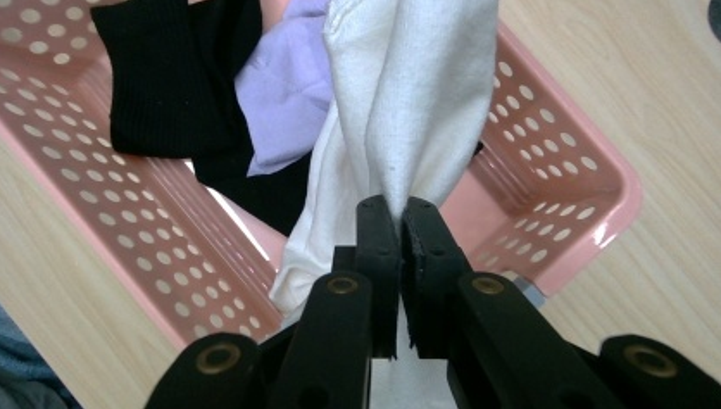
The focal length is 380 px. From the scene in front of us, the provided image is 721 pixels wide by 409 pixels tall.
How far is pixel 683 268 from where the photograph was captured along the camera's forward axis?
0.796ft

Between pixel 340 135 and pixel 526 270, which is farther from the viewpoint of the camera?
pixel 340 135

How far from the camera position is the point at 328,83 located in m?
0.235

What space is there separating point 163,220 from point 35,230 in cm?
11.4

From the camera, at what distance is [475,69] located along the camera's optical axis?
118 mm

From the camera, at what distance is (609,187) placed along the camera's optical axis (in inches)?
6.79

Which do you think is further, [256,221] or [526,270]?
[256,221]

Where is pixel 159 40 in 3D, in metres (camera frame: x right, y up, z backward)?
(-0.118, 0.096, -0.217)

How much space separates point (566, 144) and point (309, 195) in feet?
0.456

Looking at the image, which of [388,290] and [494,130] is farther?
[494,130]

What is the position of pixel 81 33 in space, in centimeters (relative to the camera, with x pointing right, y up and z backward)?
(-17.4, 10.7, -23.2)

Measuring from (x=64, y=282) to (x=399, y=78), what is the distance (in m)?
0.286

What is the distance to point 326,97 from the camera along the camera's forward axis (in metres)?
0.236

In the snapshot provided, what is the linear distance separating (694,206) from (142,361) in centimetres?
38.5

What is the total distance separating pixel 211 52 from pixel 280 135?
6.1cm

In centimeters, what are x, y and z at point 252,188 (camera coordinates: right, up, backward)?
(-6.7, 1.0, -23.2)

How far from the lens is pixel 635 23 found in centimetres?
24.2

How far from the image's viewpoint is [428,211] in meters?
0.101

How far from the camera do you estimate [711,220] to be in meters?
0.241

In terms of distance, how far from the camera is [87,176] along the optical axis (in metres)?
0.198

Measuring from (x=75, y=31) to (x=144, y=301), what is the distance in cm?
17.8

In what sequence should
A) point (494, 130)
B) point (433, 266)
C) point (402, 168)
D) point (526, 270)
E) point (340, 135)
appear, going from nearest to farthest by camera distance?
point (433, 266), point (402, 168), point (526, 270), point (340, 135), point (494, 130)

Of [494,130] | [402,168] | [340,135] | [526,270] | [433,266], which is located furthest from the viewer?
[494,130]
